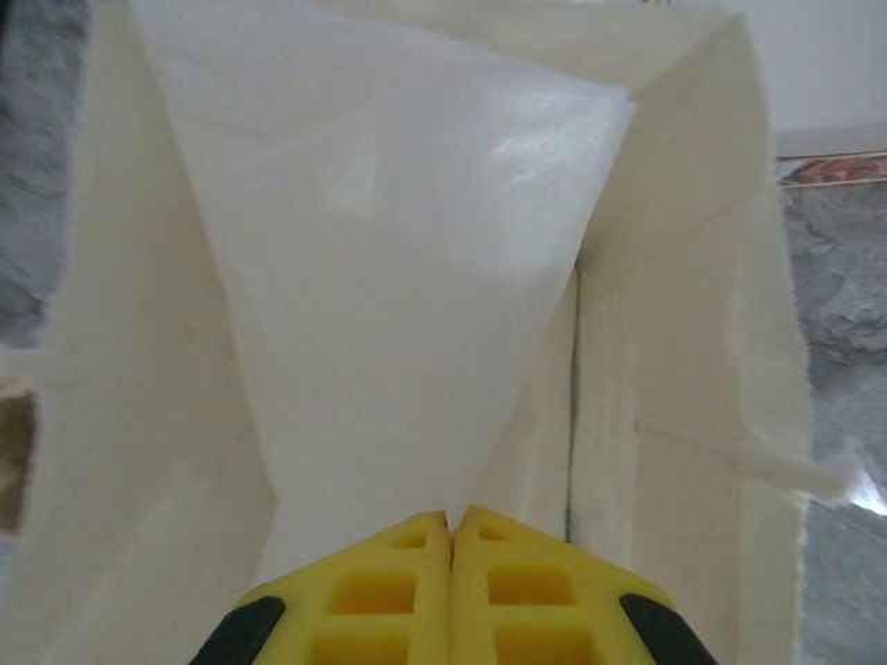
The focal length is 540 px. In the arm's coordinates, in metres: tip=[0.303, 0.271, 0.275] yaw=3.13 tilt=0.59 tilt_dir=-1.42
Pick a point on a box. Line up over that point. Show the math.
Box: pixel (670, 366)
Going straight down, the gripper lands at: (494, 441)
Offset right in the picture ≈ 0.045 m
Offset up in the picture ≈ 0.030 m
Picture right, in the arm's axes = (cos(yaw), sin(yaw)) = (cos(3.13), sin(3.13)) = (-1.000, 0.012)
Picture up, in the arm's axes = (-sin(yaw), cos(yaw)) = (-0.012, -1.000)
Move = offset right · picture right + offset up · picture up = 0.045 · (-1.000, 0.012) + 0.030 · (-0.012, -1.000) = (-0.045, -0.029) m
New position = tip + move = (0.303, 0.271) + (-0.045, -0.029) = (0.258, 0.242) m
Distance to move = √((-0.045)² + (-0.029)²) = 0.054 m
Lined up before the move (within 0.02 m)? 0.054 ≥ 0.02, so no
